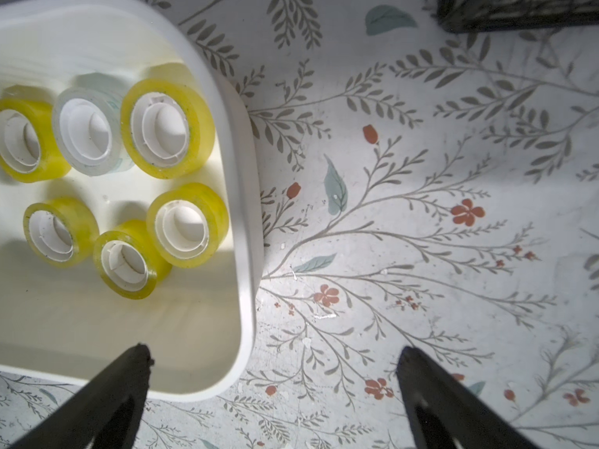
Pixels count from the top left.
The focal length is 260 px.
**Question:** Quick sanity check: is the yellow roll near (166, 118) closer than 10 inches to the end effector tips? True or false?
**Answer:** True

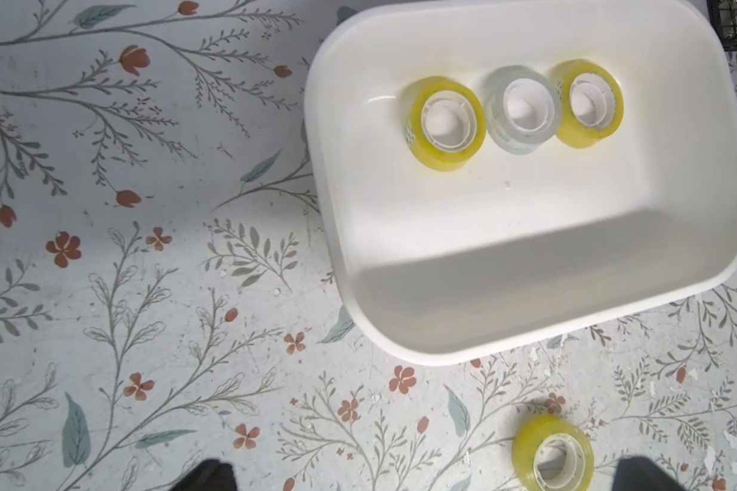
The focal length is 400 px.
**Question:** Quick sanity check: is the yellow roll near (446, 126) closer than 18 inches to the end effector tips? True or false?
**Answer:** True

